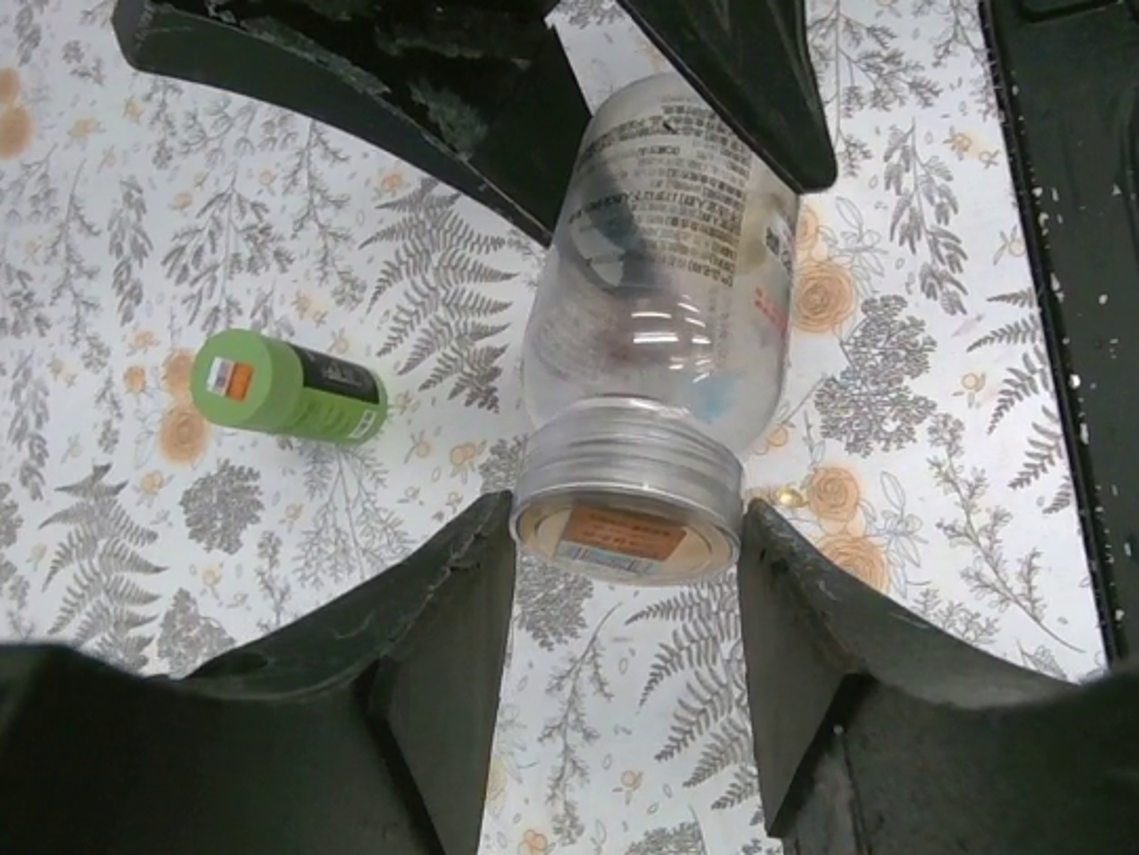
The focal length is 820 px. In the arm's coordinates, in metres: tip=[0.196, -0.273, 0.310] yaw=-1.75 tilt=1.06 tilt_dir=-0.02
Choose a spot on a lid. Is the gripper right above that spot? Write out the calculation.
Lid: pixel (628, 498)
Spot straight below the gripper: (624, 518)
Offset right in the picture ≈ 0.008 m
Offset up in the picture ≈ 0.002 m
Picture right, in the arm's axes = (cos(yaw), sin(yaw)) = (cos(-1.75), sin(-1.75)) = (-0.178, -0.984)
Picture up, in the arm's axes = (-sin(yaw), cos(yaw)) = (0.984, -0.178)
Move = offset right * picture right + offset up * picture up = 0.008 * (-0.178, -0.984) + 0.002 * (0.984, -0.178) = (0.001, -0.008) m
Goal = tip + move = (0.196, -0.273) + (0.001, -0.008) = (0.197, -0.281) m
Distance to move = sqrt(0.001^2 + (-0.008)^2) = 0.008 m
Lined up (within 0.02 m)? 0.008 < 0.02, so yes
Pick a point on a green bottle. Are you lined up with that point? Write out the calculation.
Green bottle: pixel (255, 382)
Spot straight below the gripper: (624, 518)
Offset right in the picture ≈ -0.243 m
Offset up in the picture ≈ 0.074 m
Picture right, in the arm's axes = (cos(yaw), sin(yaw)) = (cos(-1.75), sin(-1.75)) = (-0.178, -0.984)
Picture up, in the arm's axes = (-sin(yaw), cos(yaw)) = (0.984, -0.178)
Move = offset right * picture right + offset up * picture up = -0.243 * (-0.178, -0.984) + 0.074 * (0.984, -0.178) = (0.116, 0.226) m
Goal = tip + move = (0.196, -0.273) + (0.116, 0.226) = (0.312, -0.047) m
Distance to move = sqrt(0.116^2 + 0.226^2) = 0.254 m
Lined up (within 0.02 m)? 0.254 >= 0.02, so no
